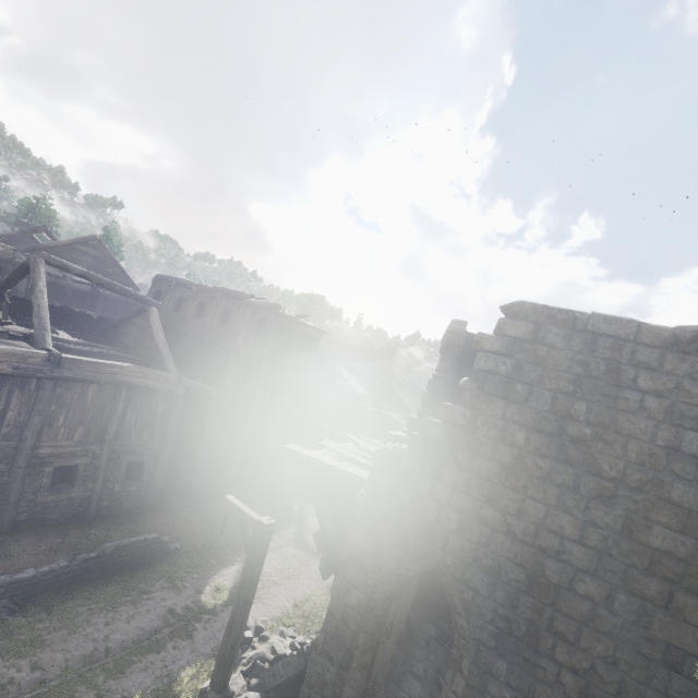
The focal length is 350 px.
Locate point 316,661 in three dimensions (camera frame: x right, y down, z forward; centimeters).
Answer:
(-72, 701, 783)

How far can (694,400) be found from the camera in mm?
5875

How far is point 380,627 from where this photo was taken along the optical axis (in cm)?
757

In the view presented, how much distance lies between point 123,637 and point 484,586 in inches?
358

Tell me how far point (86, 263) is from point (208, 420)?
1996 cm

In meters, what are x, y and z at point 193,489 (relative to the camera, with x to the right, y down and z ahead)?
(-7.55, 6.81, 16.95)

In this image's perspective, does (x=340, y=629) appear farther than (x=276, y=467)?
No

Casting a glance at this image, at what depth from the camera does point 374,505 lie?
784 centimetres

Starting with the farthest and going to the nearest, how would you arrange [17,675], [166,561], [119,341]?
[119,341] > [166,561] > [17,675]

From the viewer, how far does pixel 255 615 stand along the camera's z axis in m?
11.1

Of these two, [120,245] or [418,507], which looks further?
[120,245]

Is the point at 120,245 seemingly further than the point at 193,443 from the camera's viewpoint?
Yes

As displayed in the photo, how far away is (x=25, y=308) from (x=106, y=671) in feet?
53.3

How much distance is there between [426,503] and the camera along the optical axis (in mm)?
7387

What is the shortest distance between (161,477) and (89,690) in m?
8.60

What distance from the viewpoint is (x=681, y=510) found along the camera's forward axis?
5.75 meters

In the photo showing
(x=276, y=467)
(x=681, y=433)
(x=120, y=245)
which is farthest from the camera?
(x=120, y=245)

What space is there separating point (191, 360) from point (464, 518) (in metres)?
16.8

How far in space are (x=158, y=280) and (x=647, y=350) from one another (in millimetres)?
24369

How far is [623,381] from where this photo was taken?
248 inches

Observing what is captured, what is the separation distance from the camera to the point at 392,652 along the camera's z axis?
8.47 meters

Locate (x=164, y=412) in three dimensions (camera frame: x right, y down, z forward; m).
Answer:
(-7.93, 2.74, 14.97)

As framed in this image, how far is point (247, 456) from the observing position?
23.5m
